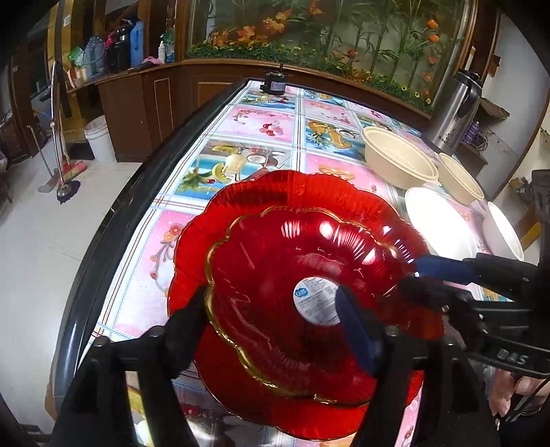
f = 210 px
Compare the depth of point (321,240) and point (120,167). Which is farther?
Point (120,167)
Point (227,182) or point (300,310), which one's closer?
Point (300,310)
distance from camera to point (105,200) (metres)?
Approximately 1.075 metres
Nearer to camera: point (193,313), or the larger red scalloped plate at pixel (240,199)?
Point (193,313)
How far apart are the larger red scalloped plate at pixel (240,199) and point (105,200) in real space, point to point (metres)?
Approximately 1.448 metres
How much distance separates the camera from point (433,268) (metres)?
Approximately 0.133 metres
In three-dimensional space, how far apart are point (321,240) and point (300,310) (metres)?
Approximately 0.060 metres
